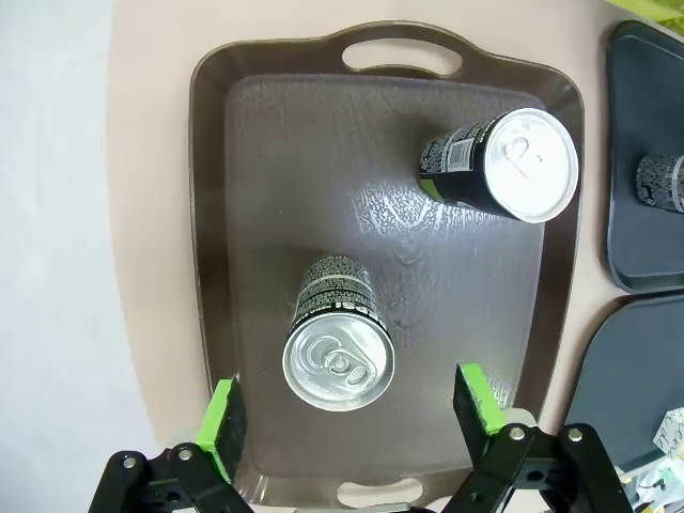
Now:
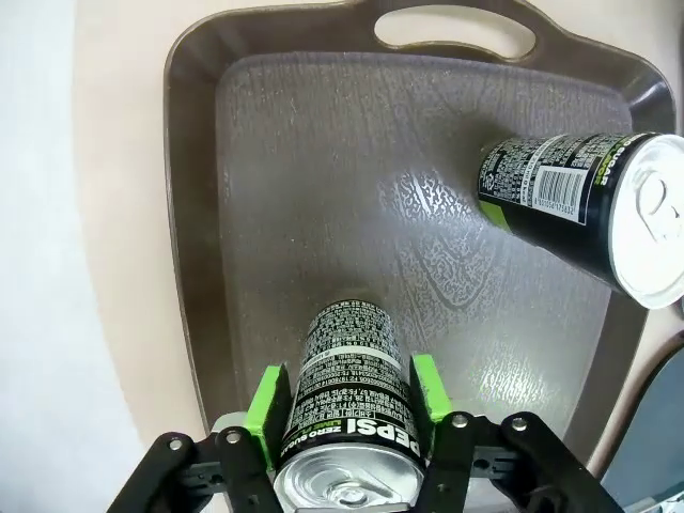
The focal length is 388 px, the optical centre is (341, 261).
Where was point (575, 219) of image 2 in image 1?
[467, 168]
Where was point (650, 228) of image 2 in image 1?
[520, 169]
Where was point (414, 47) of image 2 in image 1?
[371, 70]
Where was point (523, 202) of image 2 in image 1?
[442, 170]
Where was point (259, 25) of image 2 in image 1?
[260, 53]
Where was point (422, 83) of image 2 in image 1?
[377, 96]
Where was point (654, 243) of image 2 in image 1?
[521, 177]
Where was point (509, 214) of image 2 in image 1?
[437, 183]
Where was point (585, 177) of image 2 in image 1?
[472, 142]
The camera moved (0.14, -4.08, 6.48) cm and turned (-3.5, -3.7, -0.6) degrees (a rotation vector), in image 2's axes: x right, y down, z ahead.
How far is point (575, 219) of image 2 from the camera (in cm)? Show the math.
Same point in image 1: (467, 168)
Lens distortion: too large to triangulate
Estimated depth: about 10.2 cm
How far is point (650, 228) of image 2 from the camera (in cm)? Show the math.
Same point in image 1: (520, 169)
Lens distortion: too large to triangulate
Estimated depth: about 8.3 cm
